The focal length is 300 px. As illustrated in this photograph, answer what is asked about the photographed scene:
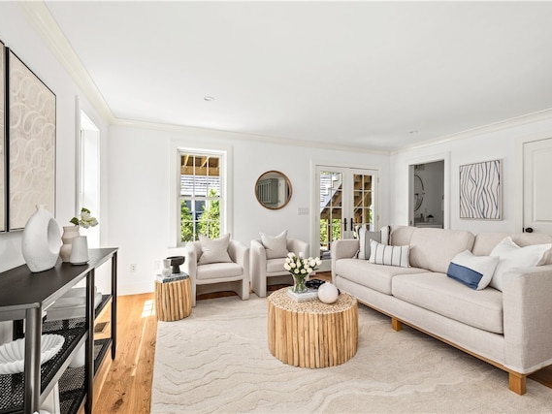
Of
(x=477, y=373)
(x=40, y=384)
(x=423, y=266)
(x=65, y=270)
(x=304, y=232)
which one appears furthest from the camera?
(x=304, y=232)

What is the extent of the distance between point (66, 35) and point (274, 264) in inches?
124

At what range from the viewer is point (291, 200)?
5255mm

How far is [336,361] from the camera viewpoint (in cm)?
224

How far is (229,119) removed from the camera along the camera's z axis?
4.08m

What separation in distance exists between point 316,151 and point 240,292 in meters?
2.85

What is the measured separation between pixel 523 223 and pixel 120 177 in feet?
17.5

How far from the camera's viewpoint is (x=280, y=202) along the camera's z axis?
17.1 feet

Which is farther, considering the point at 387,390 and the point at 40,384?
the point at 387,390

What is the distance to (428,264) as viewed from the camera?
10.9 ft

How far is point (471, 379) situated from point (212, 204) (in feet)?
12.5

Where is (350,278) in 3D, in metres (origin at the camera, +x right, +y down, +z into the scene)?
(0.91, 0.88, 3.64)

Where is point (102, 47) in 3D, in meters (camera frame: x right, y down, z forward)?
(-1.28, -1.18, 2.30)

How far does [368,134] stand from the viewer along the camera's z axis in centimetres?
477

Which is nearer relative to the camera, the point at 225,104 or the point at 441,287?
the point at 441,287

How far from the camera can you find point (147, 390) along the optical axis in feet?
6.65

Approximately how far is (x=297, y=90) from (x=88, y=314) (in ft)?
8.39

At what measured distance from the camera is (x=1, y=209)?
1.49 metres

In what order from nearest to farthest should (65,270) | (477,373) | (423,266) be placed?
1. (65,270)
2. (477,373)
3. (423,266)

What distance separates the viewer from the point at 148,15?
1910mm

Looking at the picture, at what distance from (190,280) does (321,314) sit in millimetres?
1824

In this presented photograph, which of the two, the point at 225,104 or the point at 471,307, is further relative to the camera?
the point at 225,104

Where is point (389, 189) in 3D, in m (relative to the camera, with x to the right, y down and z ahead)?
(2.32, -0.35, 6.06)
